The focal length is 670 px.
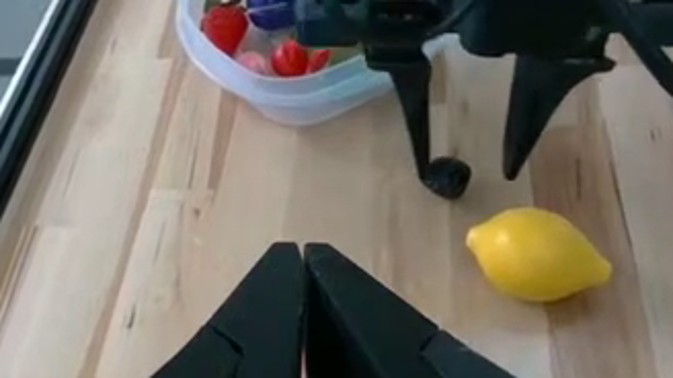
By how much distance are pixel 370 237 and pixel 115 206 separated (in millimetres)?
161

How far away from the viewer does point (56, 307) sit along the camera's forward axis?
1.205 ft

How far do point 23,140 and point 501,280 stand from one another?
0.326 meters

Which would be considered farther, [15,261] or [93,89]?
[93,89]

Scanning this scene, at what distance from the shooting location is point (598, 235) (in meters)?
0.367

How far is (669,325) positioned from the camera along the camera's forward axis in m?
0.335

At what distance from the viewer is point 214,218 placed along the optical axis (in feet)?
1.294

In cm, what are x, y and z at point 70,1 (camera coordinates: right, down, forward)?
(-22.2, -15.7, 52.6)

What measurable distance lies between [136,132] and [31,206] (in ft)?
0.278

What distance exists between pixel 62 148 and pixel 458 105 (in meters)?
0.267

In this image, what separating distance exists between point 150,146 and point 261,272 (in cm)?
36.2

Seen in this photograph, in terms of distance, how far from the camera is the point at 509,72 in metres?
0.444

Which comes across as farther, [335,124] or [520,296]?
[335,124]

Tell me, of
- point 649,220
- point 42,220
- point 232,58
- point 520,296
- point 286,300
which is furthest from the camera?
point 232,58

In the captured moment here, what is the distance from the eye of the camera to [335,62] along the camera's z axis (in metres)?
0.436

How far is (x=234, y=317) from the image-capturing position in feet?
0.249

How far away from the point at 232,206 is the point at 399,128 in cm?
11.5

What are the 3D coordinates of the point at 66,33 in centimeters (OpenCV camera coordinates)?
(-21.6, -12.4, 50.4)

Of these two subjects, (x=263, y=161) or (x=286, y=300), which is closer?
(x=286, y=300)

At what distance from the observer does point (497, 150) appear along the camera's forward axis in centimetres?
40.7

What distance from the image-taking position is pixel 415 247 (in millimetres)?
372

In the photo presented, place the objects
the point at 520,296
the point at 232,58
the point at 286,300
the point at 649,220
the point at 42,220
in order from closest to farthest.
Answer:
the point at 286,300, the point at 520,296, the point at 649,220, the point at 42,220, the point at 232,58

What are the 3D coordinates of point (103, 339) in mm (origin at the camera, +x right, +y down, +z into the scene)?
(-128, 83, 353)
